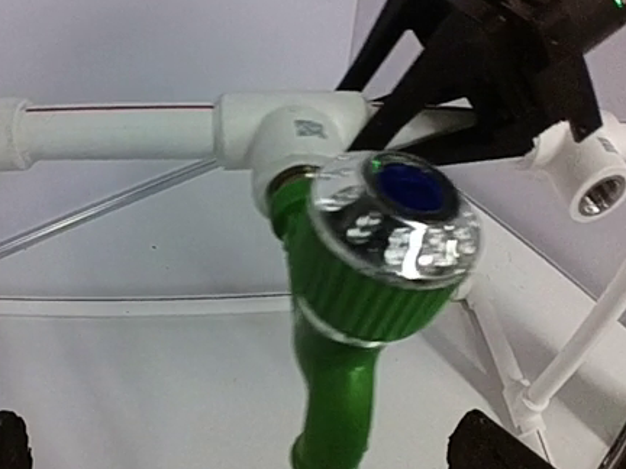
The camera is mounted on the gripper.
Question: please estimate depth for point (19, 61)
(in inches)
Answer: 19.8in

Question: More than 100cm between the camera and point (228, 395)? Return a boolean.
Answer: False

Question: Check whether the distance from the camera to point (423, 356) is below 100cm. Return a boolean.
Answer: True

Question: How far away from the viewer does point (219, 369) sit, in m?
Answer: 0.539m

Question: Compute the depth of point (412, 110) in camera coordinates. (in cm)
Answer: 19.4cm

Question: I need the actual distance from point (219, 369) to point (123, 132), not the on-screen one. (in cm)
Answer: 40.6cm

